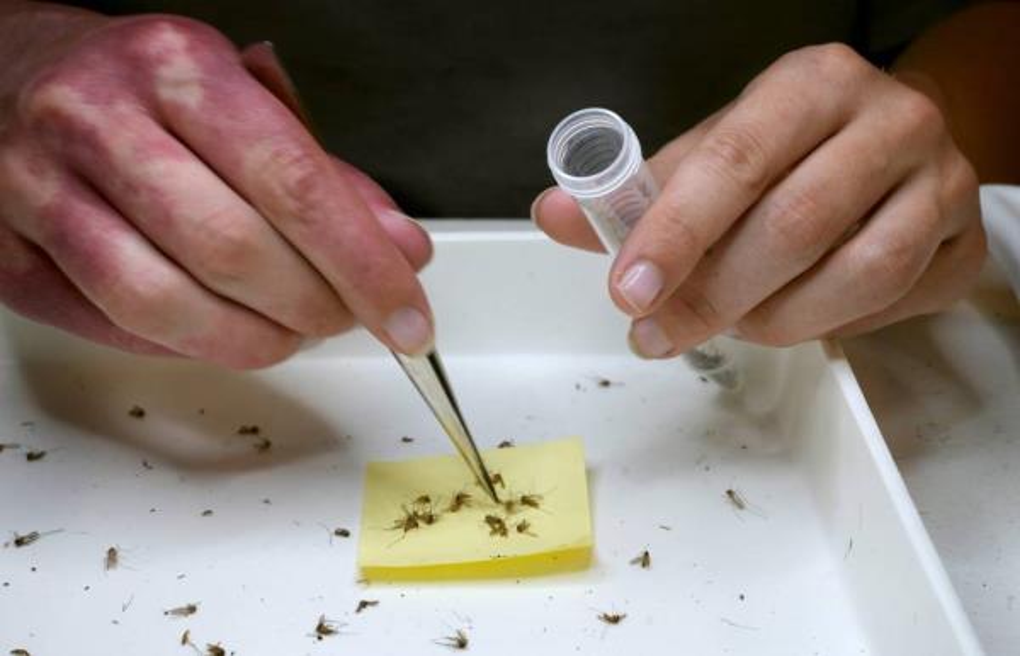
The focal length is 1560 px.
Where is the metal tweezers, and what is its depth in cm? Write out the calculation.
Location: (446, 412)
Edge pixels: (413, 356), (498, 502)
Size in pixels = √((498 - 413)² + (502 - 356)²) = 169 px
Actual size ≈ 3.9 cm
Distance from the camera = focal length · actual size / size in pixels = 1560 · 3.9 / 169 = 36.0 cm
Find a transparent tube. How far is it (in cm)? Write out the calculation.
Location: (619, 199)
Edge pixels: (572, 114), (725, 386)
Size in pixels = √((725 - 572)² + (386 - 114)²) = 312 px
Actual size ≈ 6.4 cm
Distance from the camera = focal length · actual size / size in pixels = 1560 · 6.4 / 312 = 32.0 cm
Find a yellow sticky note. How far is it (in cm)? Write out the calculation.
Location: (471, 522)
Edge pixels: (361, 529), (587, 503)
Size in pixels = √((587 - 361)² + (529 - 503)²) = 227 px
Actual size ≈ 5.1 cm
Distance from the camera = focal length · actual size / size in pixels = 1560 · 5.1 / 227 = 35.0 cm
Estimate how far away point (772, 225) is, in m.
0.33
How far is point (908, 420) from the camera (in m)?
0.37
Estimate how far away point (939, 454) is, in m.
0.36
